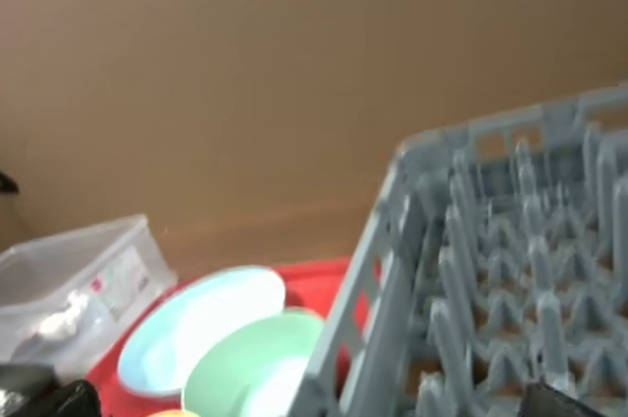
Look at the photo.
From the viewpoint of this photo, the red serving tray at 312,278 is 48.1 cm away.
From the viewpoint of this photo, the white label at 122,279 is 51.4 cm away.
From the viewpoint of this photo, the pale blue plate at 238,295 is 49.4 cm away.
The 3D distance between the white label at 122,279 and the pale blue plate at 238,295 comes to 14.1 cm.
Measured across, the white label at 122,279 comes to 6.8 cm.
